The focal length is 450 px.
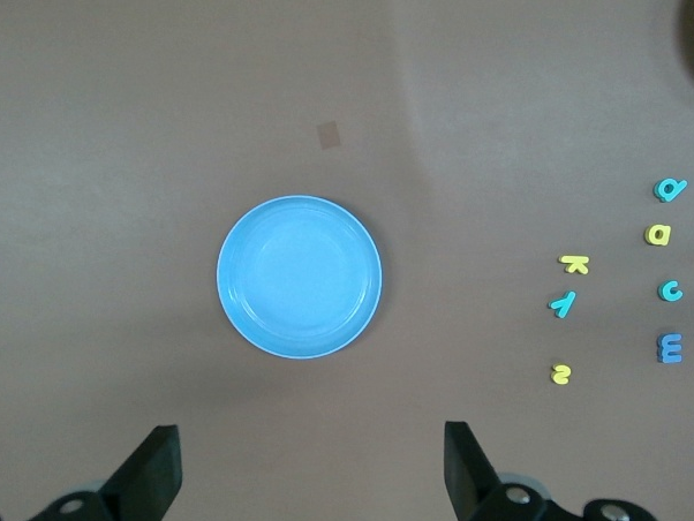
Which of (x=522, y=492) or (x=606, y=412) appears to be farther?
(x=606, y=412)

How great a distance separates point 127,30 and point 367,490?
65.1 centimetres

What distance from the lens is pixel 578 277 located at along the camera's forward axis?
21.80 inches

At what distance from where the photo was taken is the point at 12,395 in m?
0.580

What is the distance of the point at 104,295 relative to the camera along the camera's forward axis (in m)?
0.564

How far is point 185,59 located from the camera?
532 mm

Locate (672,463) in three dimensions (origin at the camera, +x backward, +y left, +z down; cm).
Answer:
(-57.8, -42.2, 26.4)

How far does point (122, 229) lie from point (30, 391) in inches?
9.93

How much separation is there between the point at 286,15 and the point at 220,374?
44.8 cm

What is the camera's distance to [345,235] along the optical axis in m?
0.545

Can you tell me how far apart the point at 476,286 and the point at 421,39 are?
0.303 m

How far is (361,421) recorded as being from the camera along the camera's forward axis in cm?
57.7

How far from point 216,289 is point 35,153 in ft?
0.917

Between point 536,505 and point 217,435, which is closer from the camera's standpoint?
point 536,505

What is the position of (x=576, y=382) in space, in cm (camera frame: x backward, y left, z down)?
(-56.8, -29.3, 15.5)

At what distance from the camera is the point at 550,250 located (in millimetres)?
551

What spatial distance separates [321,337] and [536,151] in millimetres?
346

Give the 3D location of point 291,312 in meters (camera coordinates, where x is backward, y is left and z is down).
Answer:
(-0.558, 0.070, 0.066)

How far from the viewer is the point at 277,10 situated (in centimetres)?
52.5

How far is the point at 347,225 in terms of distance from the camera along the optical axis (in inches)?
21.21

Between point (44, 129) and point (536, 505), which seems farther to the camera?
point (44, 129)
